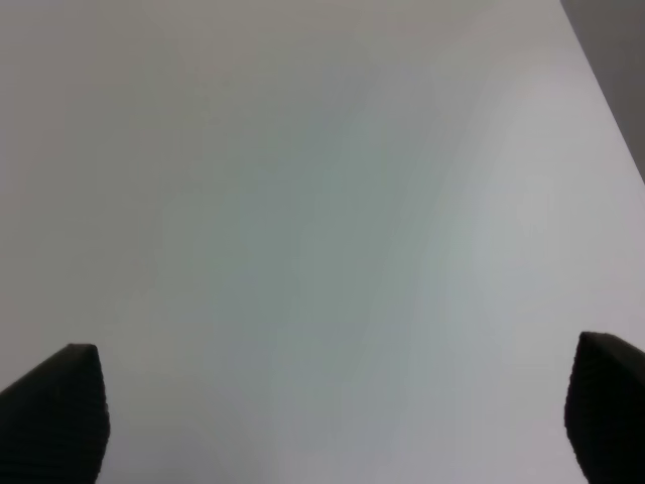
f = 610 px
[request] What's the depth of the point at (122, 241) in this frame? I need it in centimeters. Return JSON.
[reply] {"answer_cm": 38.4}
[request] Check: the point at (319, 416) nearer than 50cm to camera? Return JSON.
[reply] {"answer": true}
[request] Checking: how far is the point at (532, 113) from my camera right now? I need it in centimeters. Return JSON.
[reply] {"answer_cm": 49.3}
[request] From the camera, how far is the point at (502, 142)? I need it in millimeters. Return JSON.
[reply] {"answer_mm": 470}
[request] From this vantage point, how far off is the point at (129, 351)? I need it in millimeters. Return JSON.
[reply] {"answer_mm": 342}
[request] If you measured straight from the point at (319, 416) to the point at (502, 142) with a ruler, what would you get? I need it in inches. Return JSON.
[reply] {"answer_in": 10.3}
